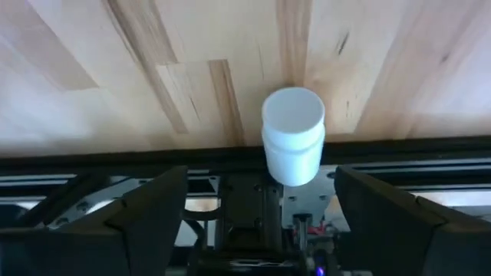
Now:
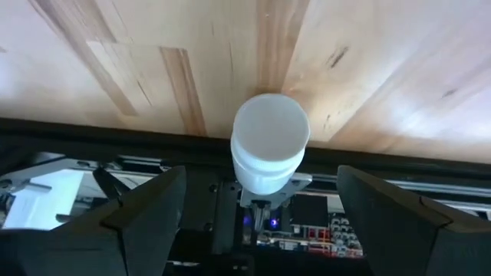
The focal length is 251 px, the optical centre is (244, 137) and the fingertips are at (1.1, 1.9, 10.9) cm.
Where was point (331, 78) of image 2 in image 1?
[341, 63]
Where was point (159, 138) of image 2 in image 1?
[206, 152]
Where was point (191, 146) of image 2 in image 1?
[233, 154]
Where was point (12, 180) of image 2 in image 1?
[88, 203]
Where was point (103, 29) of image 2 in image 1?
[169, 52]
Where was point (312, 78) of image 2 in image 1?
[326, 67]
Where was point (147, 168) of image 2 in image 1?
[201, 184]
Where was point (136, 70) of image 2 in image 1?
[190, 87]
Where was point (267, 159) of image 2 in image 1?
[292, 132]
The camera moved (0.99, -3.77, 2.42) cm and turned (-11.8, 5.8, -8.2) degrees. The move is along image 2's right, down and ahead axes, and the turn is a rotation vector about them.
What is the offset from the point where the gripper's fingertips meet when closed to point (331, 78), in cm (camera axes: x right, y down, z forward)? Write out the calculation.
Match in image 1: (341, 63)
Lens distortion: small
Without the rotation = (341, 63) rotated by (11.8, -5.8, 8.2) degrees = (333, 21)
Parallax in y = 21 - 78 = -57 px
Pixels from centre = 21 - 137 = -116 px
Depth = (focal length · move down - pixels from centre · move ahead) / parallax = (251 · (-3.77) - (-116) · 2.42) / (-57) = (-946.27 - (-280.72)) / (-57) = -665.55 / (-57) = 11.7 cm
Right of the camera = (x - centre x) · depth / focal length = (331 - 244) · 11.7 / 251 = 4.1 cm
Down from the camera = (y - centre y) · depth / focal length = (78 - 137) · 11.7 / 251 = -2.8 cm
From the fingertips = (right, down, depth) - fingertips = (4.1, -2.8, 11.7) - (1.1, 1.9, 10.9) = (3.0, -4.7, 0.8) cm
Is that point where the fingertips would close? no
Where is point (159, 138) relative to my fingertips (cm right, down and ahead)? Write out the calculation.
Match in image 1: (206, 152)
Lens distortion: small
Without the rotation = (206, 152) rotated by (11.8, -5.8, 8.2) degrees = (181, 92)
Parallax in y = 92 - 138 = -46 px
Pixels from centre = 92 - 137 = -45 px
Depth = (focal length · move down - pixels from centre · move ahead) / parallax = (251 · (-3.77) - (-45) · 2.42) / (-46) = (-946.27 - (-108.9)) / (-46) = -837.37 / (-46) = 18.2 cm
Right of the camera = (x - centre x) · depth / focal length = (159 - 244) · 18.2 / 251 = -6.2 cm
Down from the camera = (y - centre y) · depth / focal length = (138 - 137) · 18.2 / 251 = 0.1 cm
From the fingertips = (right, down, depth) - fingertips = (-6.2, 0.1, 18.2) - (1.1, 1.9, 10.9) = (-7.3, -1.8, 7.3) cm
Is that point where the fingertips would close? no
